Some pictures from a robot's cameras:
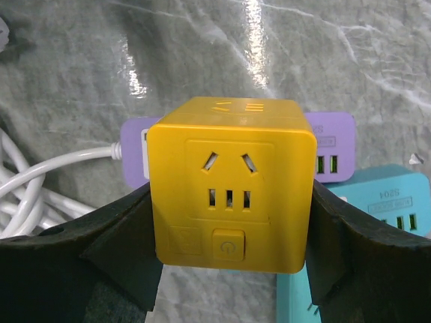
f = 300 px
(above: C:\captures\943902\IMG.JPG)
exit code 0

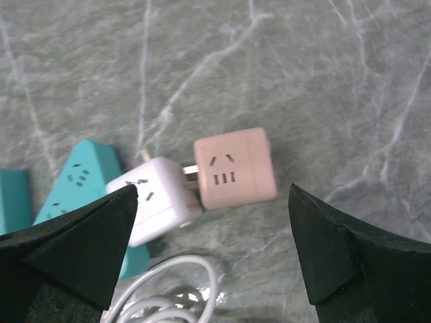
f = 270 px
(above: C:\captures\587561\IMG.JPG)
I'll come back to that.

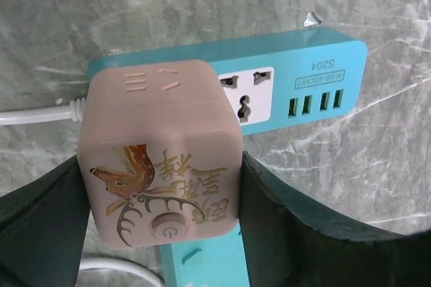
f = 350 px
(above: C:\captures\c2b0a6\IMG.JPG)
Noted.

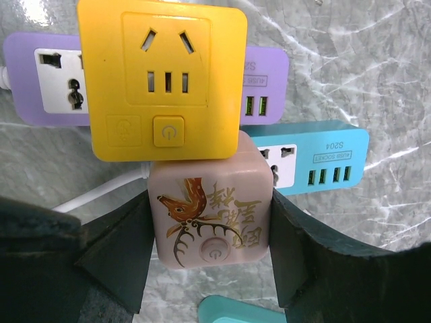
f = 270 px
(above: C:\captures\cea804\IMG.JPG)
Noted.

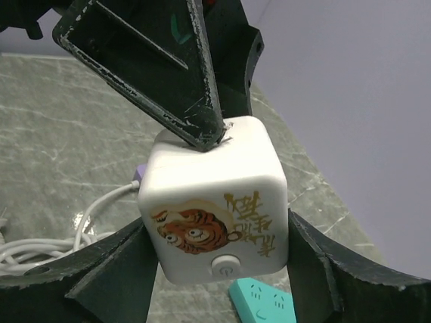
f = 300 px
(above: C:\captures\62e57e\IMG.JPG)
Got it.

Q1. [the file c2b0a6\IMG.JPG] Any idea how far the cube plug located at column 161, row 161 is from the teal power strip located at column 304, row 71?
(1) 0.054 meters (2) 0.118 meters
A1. 2

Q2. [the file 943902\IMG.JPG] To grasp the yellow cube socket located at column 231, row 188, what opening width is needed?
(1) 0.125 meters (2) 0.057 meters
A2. 2

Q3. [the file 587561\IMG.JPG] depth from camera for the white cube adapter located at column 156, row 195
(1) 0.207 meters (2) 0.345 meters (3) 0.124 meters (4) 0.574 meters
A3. 1

